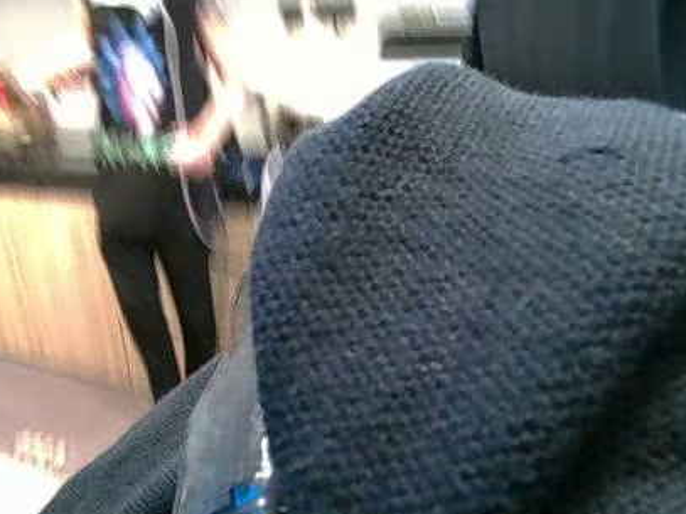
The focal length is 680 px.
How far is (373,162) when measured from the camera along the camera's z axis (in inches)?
2.43

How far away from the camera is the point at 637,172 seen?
0.199 feet

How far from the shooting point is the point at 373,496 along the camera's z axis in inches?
2.79

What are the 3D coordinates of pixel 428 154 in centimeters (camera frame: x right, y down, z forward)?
(0.8, -0.9, 6.3)

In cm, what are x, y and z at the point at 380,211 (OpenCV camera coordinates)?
(0.3, -0.4, 6.1)

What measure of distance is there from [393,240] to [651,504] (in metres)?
0.042

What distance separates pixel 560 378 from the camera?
6.3cm

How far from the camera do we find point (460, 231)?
6.0cm

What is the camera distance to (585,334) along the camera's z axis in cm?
6.0

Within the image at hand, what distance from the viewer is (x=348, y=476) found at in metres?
0.069

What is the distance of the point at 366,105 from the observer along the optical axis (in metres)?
0.063

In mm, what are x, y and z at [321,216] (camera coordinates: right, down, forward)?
(-2, -4, 61)

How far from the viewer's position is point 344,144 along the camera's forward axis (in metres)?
0.062
